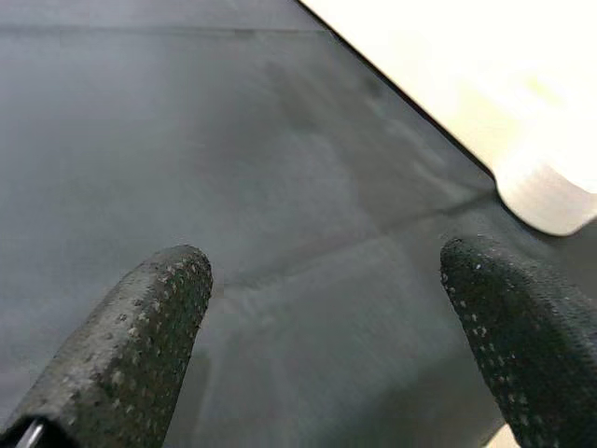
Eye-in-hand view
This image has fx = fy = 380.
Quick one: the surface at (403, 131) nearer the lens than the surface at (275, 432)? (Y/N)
N.
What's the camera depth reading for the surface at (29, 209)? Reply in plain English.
Seen from the camera, the surface at (29, 209) lies at a depth of 16.1cm.
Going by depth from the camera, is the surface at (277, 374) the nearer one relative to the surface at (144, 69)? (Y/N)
Y.
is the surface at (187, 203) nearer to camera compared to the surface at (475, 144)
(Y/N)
Y.
